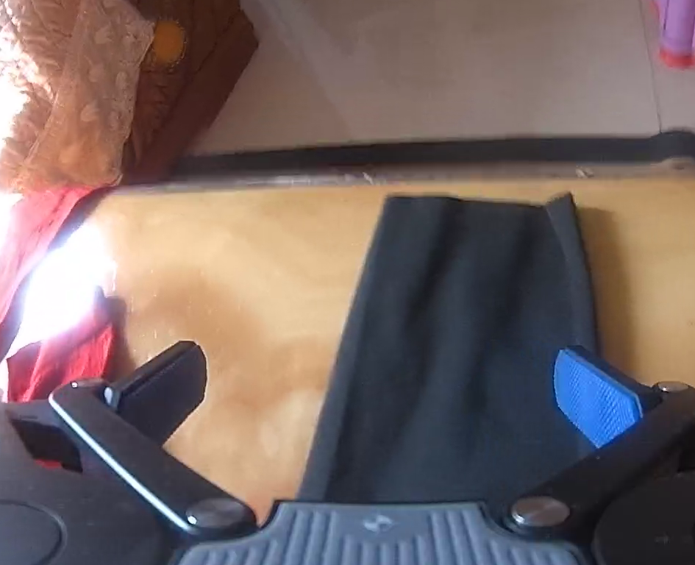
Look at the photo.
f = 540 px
Which is farther away in this picture, the surface at 312,133 or the surface at 18,57? surface at 312,133
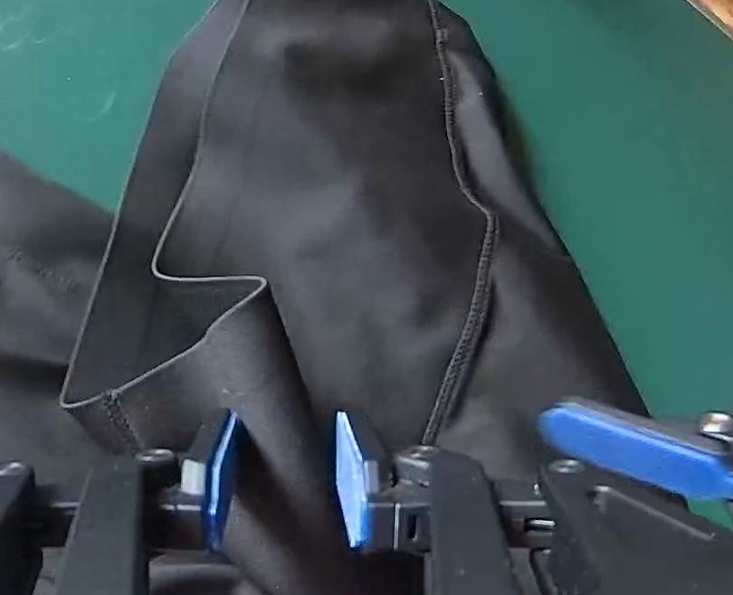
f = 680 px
Which is farther away in this picture, the surface at 29,19 or the surface at 609,523? surface at 29,19
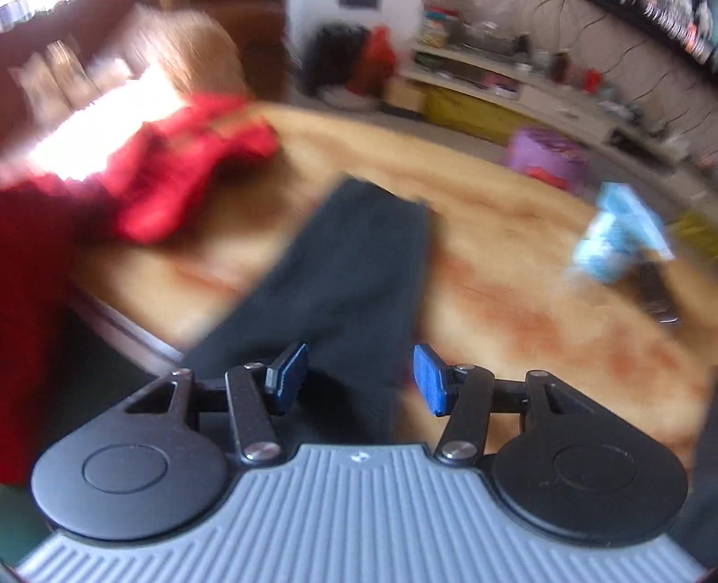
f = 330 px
Which is farther away in this picture, the surface at 284,108 or the surface at 613,405? surface at 284,108
